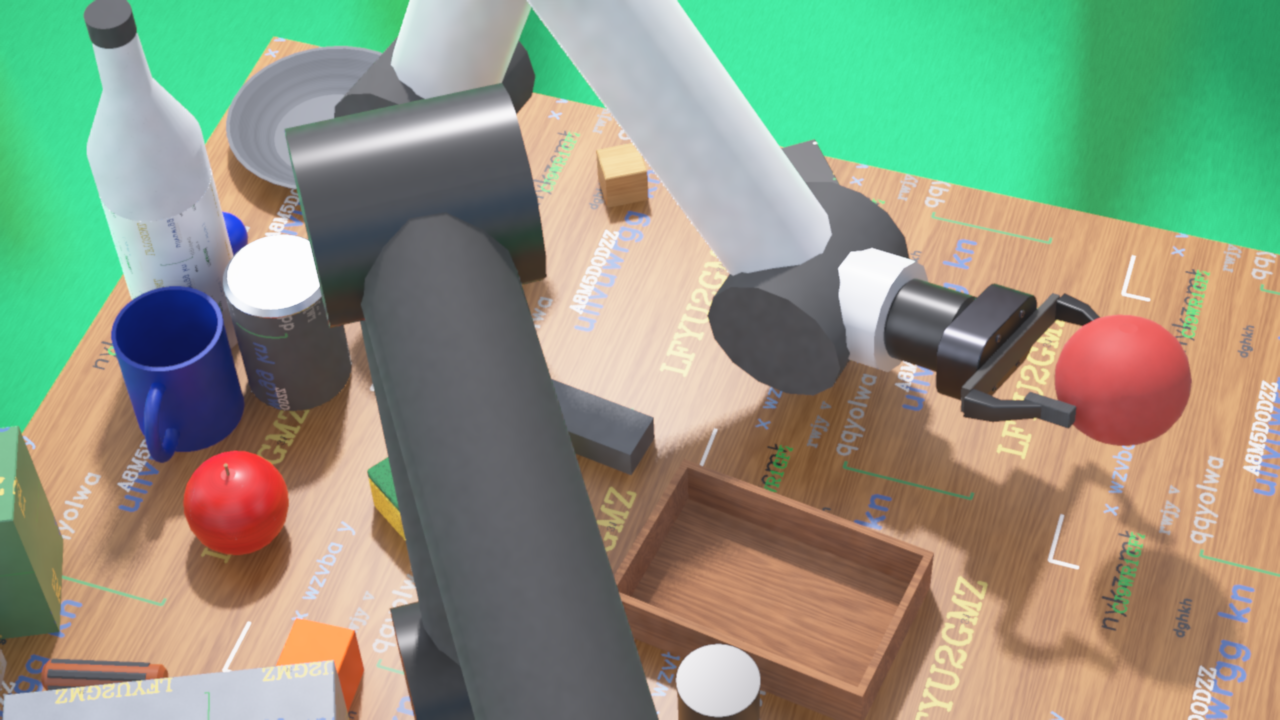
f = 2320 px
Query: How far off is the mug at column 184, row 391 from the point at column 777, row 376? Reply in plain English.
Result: They're about 0.40 metres apart.
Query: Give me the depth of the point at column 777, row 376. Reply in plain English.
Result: Approximately 1.56 metres.
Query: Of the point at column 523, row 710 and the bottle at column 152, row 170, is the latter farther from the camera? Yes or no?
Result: Yes.
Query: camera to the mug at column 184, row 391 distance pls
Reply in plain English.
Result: Close to 1.56 metres.
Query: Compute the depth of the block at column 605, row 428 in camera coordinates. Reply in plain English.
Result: I'd say 1.58 metres.
